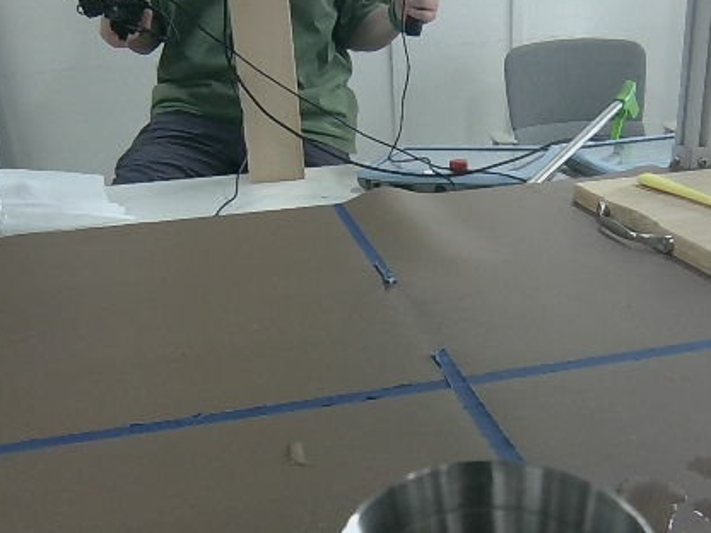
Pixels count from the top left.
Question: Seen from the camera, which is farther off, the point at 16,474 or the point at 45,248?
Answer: The point at 45,248.

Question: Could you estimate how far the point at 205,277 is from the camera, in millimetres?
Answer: 599 mm.

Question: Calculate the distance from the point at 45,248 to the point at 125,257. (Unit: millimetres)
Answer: 86 mm.

